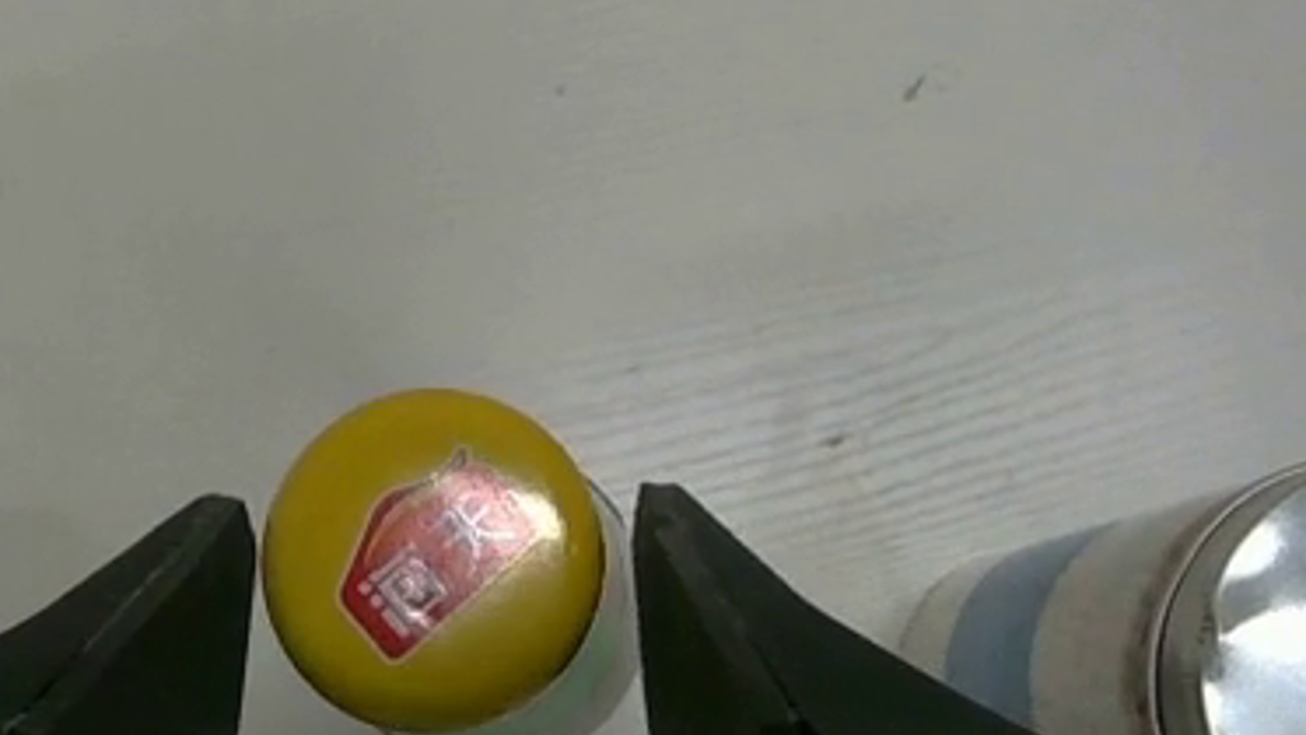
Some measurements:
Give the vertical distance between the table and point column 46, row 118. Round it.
0 cm
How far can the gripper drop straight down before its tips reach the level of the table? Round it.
17 cm
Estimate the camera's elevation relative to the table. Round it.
32 cm
